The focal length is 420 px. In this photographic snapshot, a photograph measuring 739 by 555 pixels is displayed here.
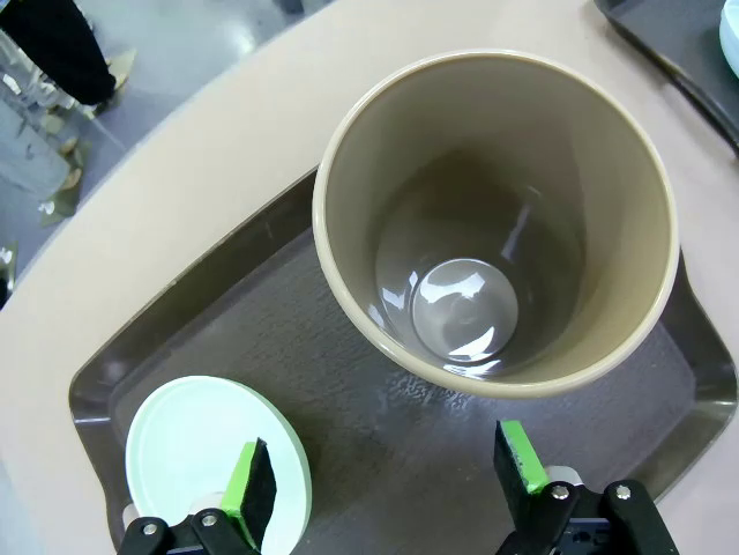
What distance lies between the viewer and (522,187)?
17.5cm

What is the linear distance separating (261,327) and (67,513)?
0.773 feet

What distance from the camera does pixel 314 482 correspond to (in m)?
0.232

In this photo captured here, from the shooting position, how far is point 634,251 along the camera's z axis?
0.124 metres

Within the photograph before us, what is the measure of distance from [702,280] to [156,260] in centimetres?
39.9

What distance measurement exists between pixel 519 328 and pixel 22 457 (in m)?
0.401

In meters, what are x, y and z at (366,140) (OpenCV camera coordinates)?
(0.001, -0.048, 0.133)

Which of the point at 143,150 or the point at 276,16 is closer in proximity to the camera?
the point at 143,150

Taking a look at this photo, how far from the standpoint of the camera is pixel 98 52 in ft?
3.794

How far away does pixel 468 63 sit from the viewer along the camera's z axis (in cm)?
12.2

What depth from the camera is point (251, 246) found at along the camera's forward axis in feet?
0.858

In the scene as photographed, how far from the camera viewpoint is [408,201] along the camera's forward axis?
18.0cm

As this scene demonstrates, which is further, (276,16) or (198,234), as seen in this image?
(276,16)

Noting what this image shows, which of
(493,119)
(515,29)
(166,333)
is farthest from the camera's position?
(515,29)

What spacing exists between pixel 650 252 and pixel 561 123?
0.056 m

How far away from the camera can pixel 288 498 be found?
0.207 m

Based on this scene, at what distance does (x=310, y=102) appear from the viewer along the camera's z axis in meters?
0.287

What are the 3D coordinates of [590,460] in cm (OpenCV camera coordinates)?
(14.2, 10.9, 22.1)

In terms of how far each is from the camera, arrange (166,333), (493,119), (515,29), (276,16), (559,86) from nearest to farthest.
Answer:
(559,86) < (493,119) < (166,333) < (515,29) < (276,16)

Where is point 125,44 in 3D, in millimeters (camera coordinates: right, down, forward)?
(-1086, -1096, 1459)

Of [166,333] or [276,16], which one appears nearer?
[166,333]

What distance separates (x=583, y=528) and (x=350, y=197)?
0.405 ft

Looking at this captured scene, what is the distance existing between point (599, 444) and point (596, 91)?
0.210 meters
